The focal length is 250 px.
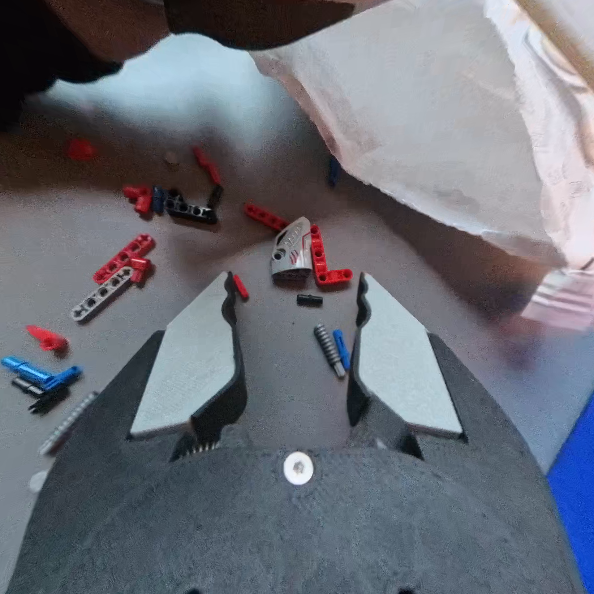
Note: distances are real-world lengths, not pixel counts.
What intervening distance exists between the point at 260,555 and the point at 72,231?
0.614 ft

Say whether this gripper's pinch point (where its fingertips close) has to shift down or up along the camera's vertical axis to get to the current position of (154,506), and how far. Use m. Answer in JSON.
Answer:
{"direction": "down", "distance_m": 0.051}

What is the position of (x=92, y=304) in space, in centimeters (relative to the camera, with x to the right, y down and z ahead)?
(-11.7, 0.4, 14.2)

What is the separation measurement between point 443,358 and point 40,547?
101 mm

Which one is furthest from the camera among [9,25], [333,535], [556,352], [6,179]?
[556,352]

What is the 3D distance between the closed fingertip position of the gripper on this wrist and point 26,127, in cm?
19.7

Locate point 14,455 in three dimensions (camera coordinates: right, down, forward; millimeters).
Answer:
(-138, 78, 122)

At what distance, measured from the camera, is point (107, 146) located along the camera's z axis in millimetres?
164

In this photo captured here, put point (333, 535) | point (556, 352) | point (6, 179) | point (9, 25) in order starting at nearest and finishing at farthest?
point (333, 535), point (9, 25), point (6, 179), point (556, 352)

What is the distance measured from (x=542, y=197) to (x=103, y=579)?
0.617 feet

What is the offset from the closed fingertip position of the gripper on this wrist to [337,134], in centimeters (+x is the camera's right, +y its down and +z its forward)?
(2.7, -9.5, 1.3)

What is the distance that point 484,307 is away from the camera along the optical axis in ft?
0.57

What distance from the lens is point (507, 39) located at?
10.6cm

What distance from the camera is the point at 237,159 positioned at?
0.576 feet

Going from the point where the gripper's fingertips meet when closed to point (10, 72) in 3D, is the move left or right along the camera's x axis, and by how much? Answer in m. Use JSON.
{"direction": "left", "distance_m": 0.142}

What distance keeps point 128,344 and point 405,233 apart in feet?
0.63

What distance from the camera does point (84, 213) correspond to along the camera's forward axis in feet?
0.50

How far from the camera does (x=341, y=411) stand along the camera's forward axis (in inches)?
5.78

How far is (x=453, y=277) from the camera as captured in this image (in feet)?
0.58

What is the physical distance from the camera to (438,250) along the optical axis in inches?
7.10

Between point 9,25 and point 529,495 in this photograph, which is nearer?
point 529,495

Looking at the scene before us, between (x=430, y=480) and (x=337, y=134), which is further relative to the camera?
(x=337, y=134)

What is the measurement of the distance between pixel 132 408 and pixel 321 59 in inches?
7.69

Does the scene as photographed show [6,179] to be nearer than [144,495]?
No

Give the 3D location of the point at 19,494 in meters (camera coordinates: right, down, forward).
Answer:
(-0.132, 0.094, 0.119)

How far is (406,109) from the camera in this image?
0.14 m

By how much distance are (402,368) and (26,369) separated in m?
0.18
